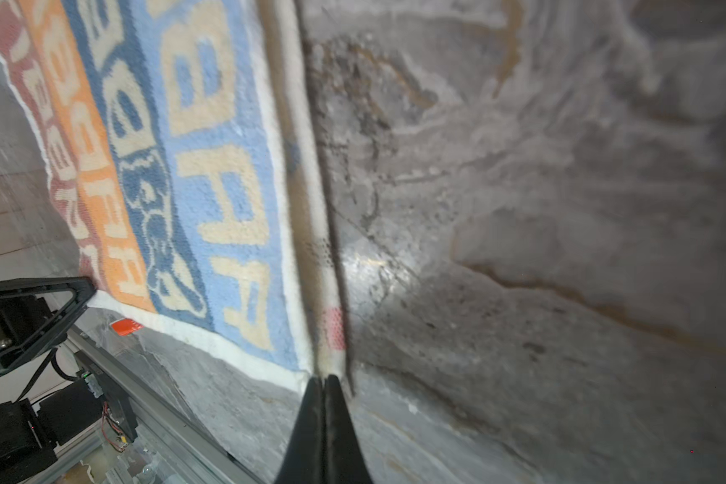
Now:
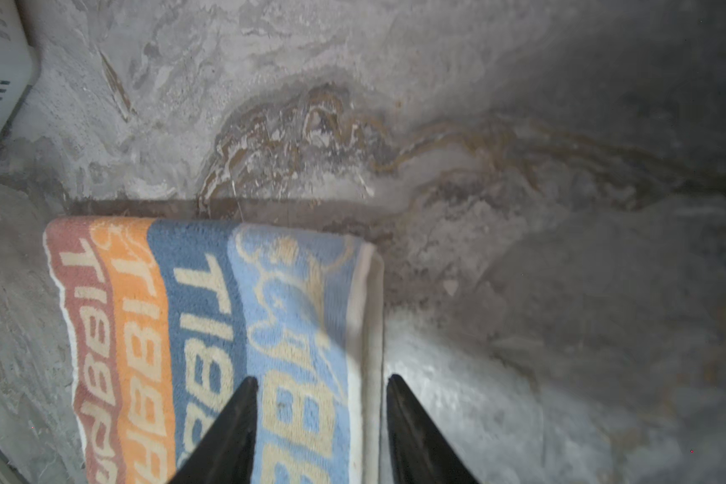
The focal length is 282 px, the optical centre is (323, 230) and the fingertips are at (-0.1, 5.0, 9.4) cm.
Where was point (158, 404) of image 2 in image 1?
[88, 124]
